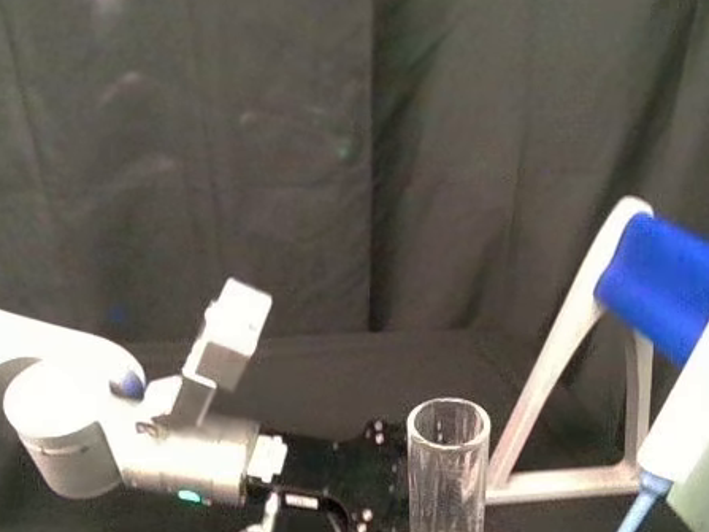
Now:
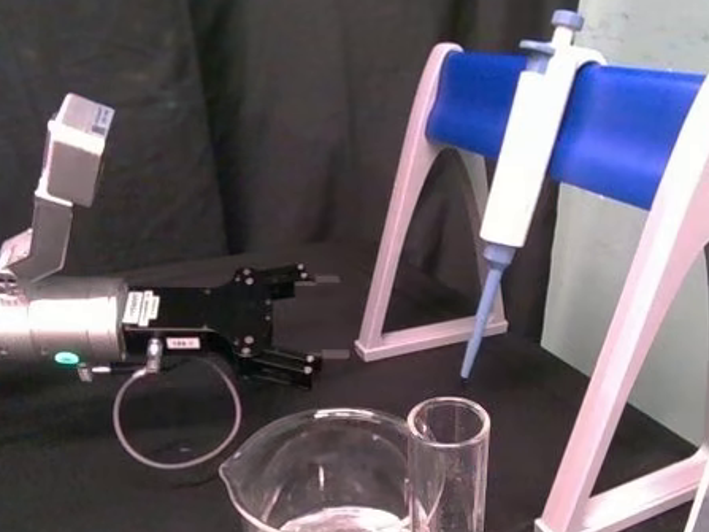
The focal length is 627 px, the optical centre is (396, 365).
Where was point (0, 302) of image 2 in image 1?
[139, 437]
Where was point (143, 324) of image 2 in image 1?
[266, 479]
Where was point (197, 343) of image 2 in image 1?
[315, 503]
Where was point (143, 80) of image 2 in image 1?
[316, 163]
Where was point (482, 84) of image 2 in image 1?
[670, 268]
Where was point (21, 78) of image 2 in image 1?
[205, 154]
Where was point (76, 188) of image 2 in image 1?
[223, 375]
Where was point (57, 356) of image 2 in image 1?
[181, 493]
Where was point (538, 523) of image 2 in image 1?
out of view
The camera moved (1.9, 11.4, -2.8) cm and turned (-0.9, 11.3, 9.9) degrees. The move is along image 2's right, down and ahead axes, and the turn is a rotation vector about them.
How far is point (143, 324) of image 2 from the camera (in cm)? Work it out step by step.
Same point in image 1: (266, 479)
Lens distortion: small
Corrected for the turn = (266, 479) rotated by (0.9, -11.3, -9.9) degrees = (154, 508)
Disparity in y = 508 - 324 = 184 px
Pixels from centre = 508 - 365 = 143 px
Depth = (focal length × move down - pixels from centre × move ahead) / disparity = (627 × 11.4 - 143 × (-2.8)) / 184 = (7147.8 - (-400.4)) / 184 = 7548.2 / 184 = 41.0 cm
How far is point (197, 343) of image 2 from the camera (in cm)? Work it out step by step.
Same point in image 1: (315, 503)
Lens distortion: small
Corrected for the turn = (315, 503) rotated by (0.9, -11.3, -9.9) degrees = (211, 522)
Disparity in y = 522 - 343 = 179 px
Pixels from centre = 522 - 365 = 157 px
Depth = (focal length × move down - pixels from centre × move ahead) / disparity = (627 × 11.4 - 157 × (-2.8)) / 179 = (7147.8 - (-439.6)) / 179 = 7587.4 / 179 = 42.4 cm
